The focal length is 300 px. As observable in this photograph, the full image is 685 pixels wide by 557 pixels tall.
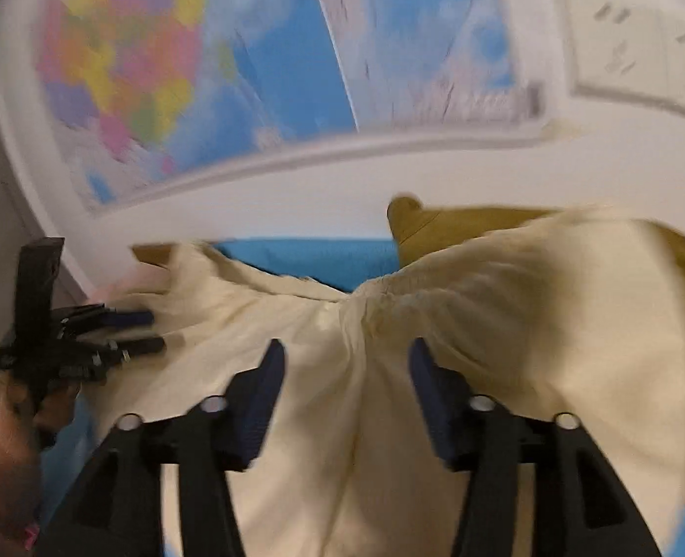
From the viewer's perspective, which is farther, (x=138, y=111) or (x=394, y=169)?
(x=138, y=111)

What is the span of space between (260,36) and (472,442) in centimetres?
30.1

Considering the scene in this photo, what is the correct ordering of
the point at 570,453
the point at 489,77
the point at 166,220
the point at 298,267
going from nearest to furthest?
the point at 570,453
the point at 489,77
the point at 298,267
the point at 166,220

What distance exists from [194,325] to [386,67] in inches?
11.88

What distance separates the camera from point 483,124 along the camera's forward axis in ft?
0.619

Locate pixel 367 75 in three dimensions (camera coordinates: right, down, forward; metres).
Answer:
(0.020, -0.158, 0.197)

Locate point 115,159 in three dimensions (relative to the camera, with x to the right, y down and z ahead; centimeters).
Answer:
(-40.7, -21.2, 39.8)

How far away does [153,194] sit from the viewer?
0.419 meters

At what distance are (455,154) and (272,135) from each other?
17.4cm

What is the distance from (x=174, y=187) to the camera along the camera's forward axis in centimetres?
38.6

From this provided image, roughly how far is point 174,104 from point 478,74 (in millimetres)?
331

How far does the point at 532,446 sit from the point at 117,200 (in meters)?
0.692

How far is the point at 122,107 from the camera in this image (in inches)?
12.01

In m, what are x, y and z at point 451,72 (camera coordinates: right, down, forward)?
(0.079, -0.149, 0.171)

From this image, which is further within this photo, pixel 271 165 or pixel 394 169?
pixel 271 165

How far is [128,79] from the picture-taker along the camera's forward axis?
260mm

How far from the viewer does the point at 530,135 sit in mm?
176

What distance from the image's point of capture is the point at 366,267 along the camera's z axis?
30.8cm

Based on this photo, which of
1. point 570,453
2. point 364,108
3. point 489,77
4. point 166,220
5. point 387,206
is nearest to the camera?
point 570,453

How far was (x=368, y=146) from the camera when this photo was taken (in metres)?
0.243

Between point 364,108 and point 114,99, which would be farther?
point 114,99

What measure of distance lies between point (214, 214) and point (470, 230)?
0.332 metres

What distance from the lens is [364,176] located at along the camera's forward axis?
26.5 cm
